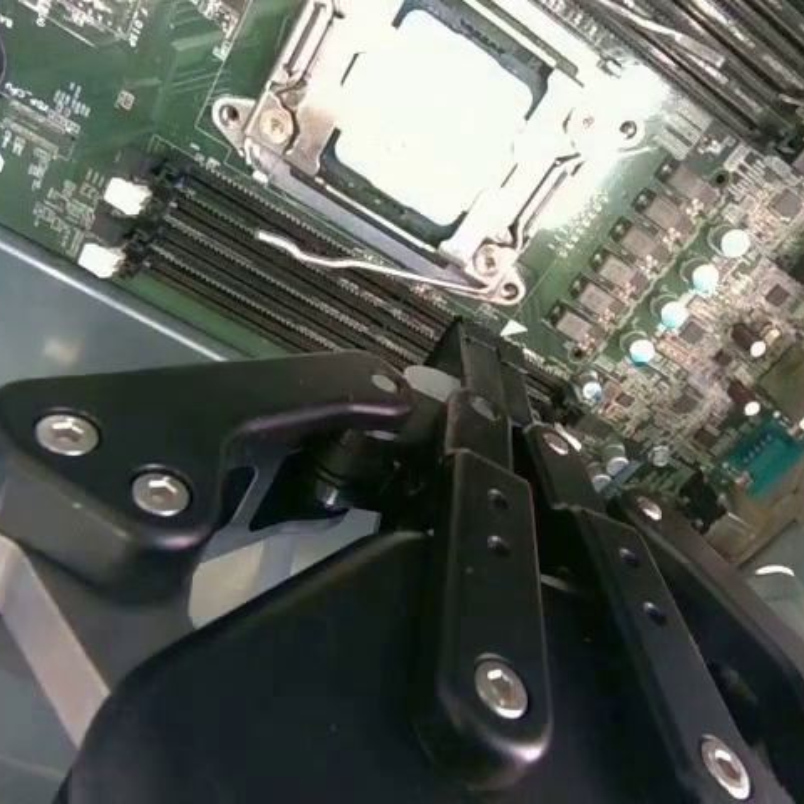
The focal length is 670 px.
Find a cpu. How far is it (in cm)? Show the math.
Location: (431, 114)
Endpoints: (354, 69), (502, 167)
Size in pixels = sqrt((502 - 354)^2 + (167 - 69)^2) = 178 px
Physical size: about 4.7 cm
Distance from the camera = focal length * physical size / size in pixels = 670 * 4.7 / 178 = 17.7 cm
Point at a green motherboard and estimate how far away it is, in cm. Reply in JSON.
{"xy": [51, 151], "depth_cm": 18.5}
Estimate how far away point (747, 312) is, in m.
0.213
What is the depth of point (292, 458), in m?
0.110
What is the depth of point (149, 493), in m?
0.071
